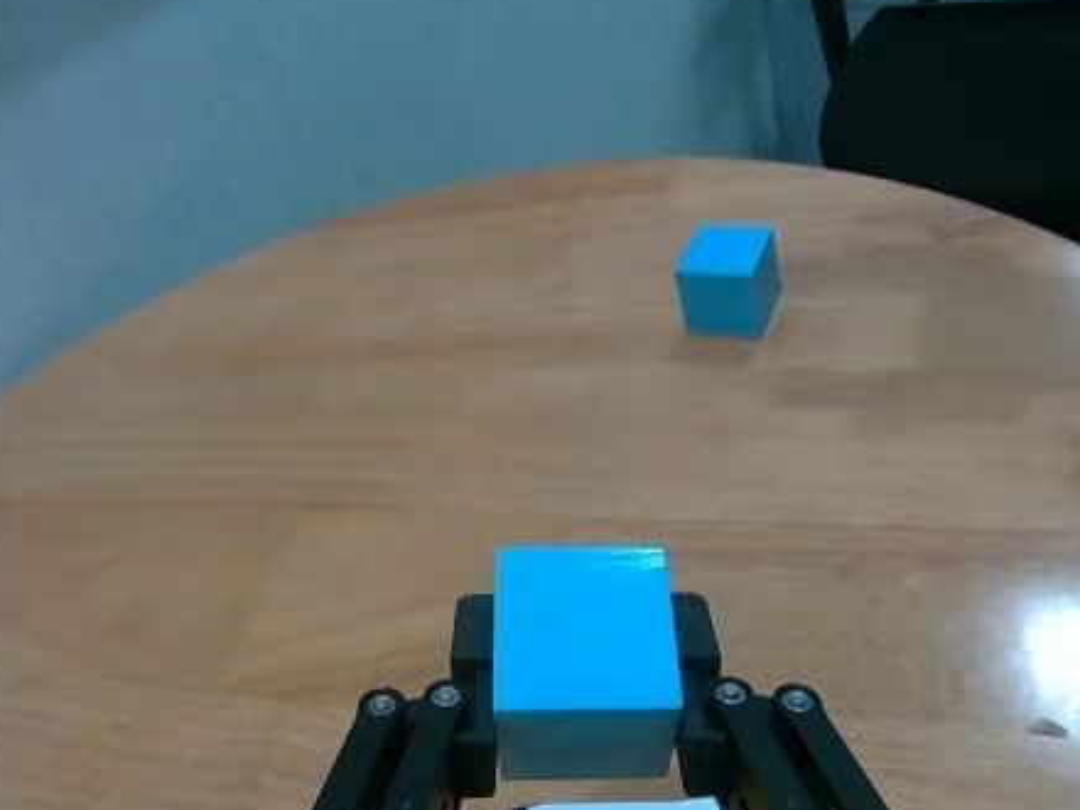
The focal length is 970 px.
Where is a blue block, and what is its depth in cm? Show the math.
Location: (585, 614)
Endpoints: (587, 546), (587, 776)
Span in pixels = 776 - 546 = 230 px
Physical span: about 3.6 cm
Distance from the camera = focal length * physical span / span in pixels = 970 * 3.6 / 230 = 15.2 cm
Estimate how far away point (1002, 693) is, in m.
0.239
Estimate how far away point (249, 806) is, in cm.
27.3
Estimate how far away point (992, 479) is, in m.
0.287
